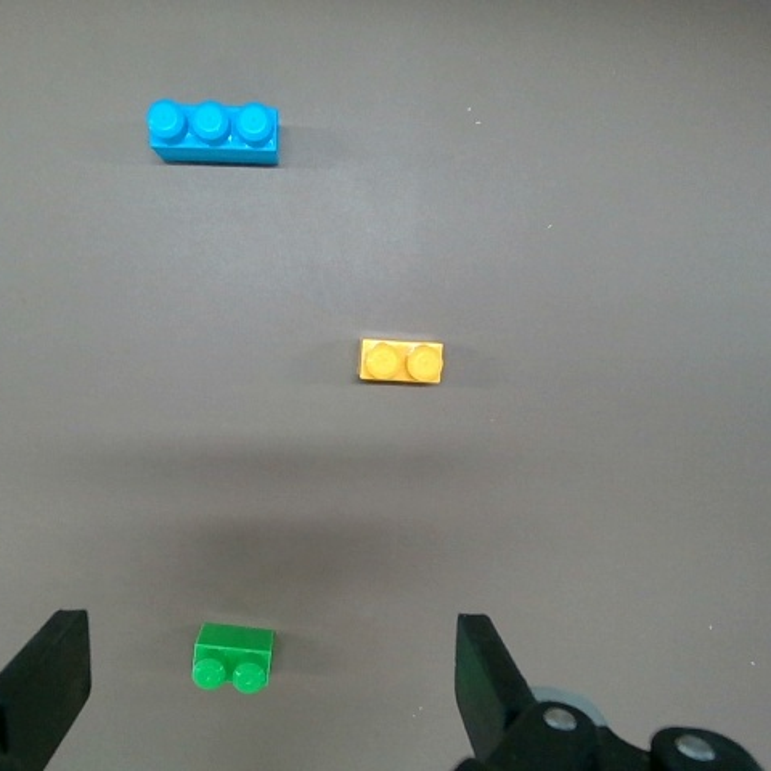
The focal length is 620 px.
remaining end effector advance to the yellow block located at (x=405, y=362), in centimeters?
31.7
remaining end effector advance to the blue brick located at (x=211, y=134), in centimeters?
30.7
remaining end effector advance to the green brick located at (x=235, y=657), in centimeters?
32.2
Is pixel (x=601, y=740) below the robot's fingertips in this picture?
yes
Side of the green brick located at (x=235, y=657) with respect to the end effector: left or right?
left
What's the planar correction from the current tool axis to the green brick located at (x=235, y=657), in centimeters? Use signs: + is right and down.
(-5.5, 18.1)
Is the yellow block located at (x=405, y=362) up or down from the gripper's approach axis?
up
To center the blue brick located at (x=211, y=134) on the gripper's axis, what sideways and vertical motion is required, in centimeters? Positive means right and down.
(-6.6, -22.4)
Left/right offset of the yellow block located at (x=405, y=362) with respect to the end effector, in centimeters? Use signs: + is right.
7.9
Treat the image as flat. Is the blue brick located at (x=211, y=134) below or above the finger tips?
above
